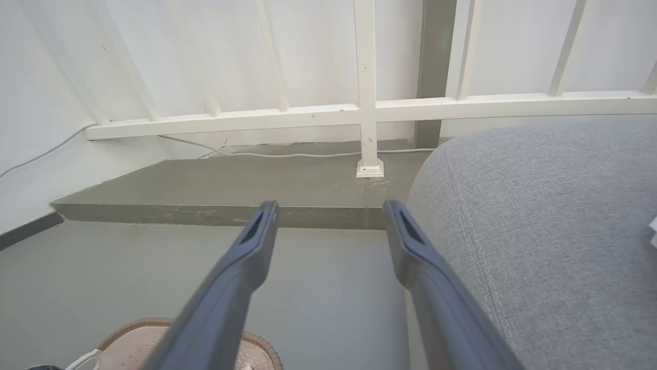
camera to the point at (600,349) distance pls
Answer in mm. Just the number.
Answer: 127
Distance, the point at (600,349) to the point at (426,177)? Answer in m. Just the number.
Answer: 0.222
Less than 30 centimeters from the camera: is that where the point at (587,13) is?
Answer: no
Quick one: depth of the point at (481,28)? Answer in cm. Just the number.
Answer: 67.9
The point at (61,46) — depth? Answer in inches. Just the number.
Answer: 24.9
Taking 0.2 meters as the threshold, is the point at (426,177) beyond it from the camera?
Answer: yes
